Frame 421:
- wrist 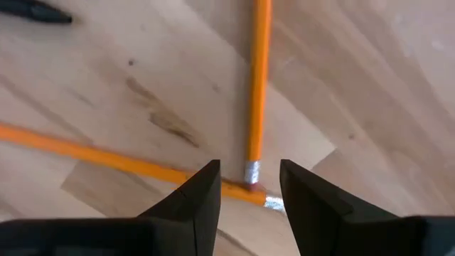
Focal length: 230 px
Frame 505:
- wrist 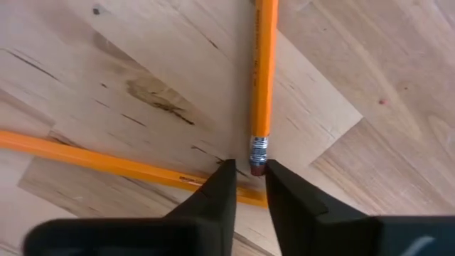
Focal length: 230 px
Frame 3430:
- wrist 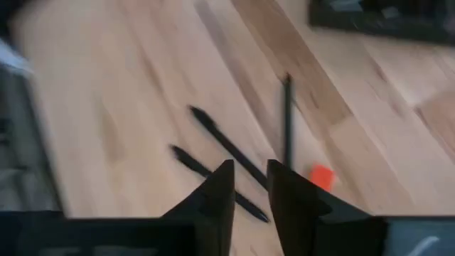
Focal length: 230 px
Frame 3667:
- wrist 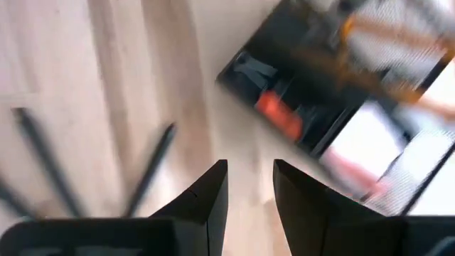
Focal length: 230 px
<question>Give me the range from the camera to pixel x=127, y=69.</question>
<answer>~7.8 inches</answer>
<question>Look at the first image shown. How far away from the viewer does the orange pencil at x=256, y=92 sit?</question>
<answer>~4.4 inches</answer>
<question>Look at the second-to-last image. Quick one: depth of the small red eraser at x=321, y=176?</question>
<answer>~8.9 inches</answer>
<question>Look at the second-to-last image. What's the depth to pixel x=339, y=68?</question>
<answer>~9.2 inches</answer>
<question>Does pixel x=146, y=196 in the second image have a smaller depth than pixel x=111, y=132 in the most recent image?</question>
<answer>Yes</answer>
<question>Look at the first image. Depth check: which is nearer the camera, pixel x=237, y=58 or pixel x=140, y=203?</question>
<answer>Pixel x=237, y=58</answer>
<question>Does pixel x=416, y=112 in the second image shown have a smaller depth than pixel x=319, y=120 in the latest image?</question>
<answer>Yes</answer>
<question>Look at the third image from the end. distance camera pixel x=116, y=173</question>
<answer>~4.1 inches</answer>
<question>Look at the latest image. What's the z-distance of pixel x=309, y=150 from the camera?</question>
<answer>~7.9 inches</answer>
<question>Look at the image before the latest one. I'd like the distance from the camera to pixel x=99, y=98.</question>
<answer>~13.4 inches</answer>
